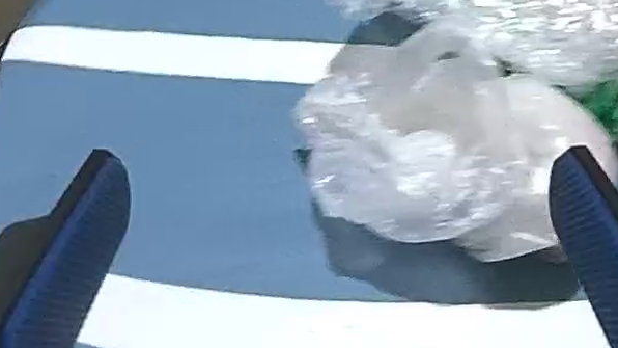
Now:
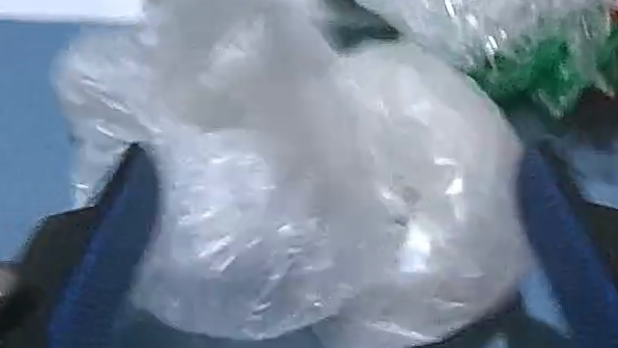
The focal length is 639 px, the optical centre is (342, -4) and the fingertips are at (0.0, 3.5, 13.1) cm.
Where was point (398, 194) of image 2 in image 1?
[534, 155]
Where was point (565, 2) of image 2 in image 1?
[617, 59]
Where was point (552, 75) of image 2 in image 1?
[609, 109]
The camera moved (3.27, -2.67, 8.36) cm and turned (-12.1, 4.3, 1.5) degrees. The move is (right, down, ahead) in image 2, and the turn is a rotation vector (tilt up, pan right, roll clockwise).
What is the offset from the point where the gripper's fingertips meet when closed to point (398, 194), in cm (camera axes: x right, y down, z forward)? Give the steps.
Same point in image 1: (534, 155)
Lens distortion: large, but it has little effect on this depth
Corrected for the turn = (534, 155) rotated by (12.1, -4.3, -1.5) degrees = (480, 11)
Parallax in y = 11 − 194 = -183 px
Pixels from centre = 11 − (-4) = 15 px
Depth = (focal length × move down − pixels from centre × move ahead) / parallax = (639 × (-2.67) − 15 × 8.36) / (-183) = (-1706.13 − 125.4) / (-183) = -1831.53 / (-183) = 10.0 cm
Right of the camera ≈ 0.9 cm
Down from the camera ≈ 3.3 cm
From the fingertips = (right, down, depth) − fingertips = (0.9, 3.3, 10.0) − (0.0, 3.5, 13.1) = (0.9, -0.2, -3.1) cm
If I closed now, would that point be between the fingertips? maybe
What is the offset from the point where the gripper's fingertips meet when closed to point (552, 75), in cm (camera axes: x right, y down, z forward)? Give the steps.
Same point in image 1: (609, 109)
Lens distortion: too large to triangulate
Depth ≈ 14.8 cm
Right of the camera ≈ 5.1 cm
Down from the camera ≈ 1.9 cm
From the fingertips = (right, down, depth) − fingertips = (5.1, 1.9, 14.8) − (0.0, 3.5, 13.1) = (5.1, -1.6, 1.7) cm
If I closed now, would that point be between the fingertips? no
